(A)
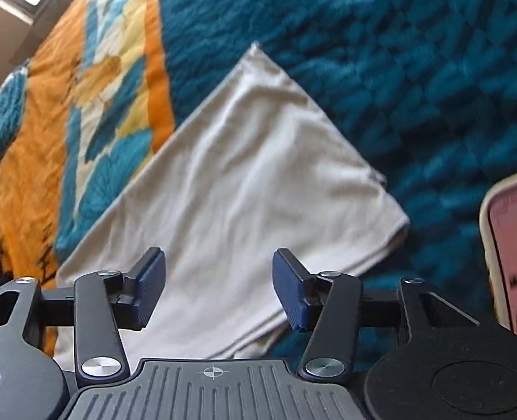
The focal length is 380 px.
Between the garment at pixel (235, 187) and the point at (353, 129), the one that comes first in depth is the point at (353, 129).
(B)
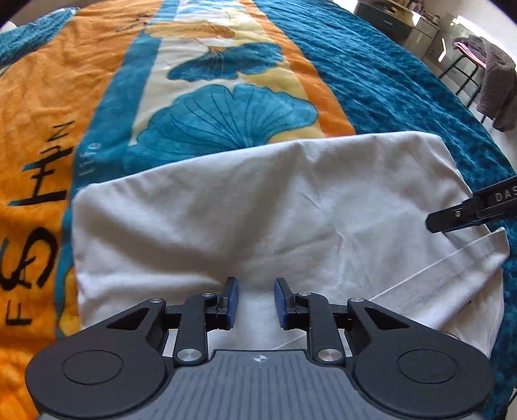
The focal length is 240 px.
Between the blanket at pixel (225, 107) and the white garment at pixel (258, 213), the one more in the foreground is the white garment.
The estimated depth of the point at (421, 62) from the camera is 15.4 inches.
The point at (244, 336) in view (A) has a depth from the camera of 10.2 inches.
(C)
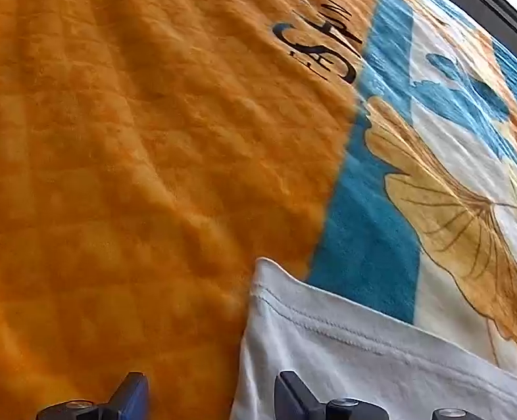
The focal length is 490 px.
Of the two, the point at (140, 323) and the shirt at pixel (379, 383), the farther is the shirt at pixel (379, 383).
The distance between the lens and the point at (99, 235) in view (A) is 17.8 inches.
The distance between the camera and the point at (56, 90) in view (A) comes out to 36.2 inches.
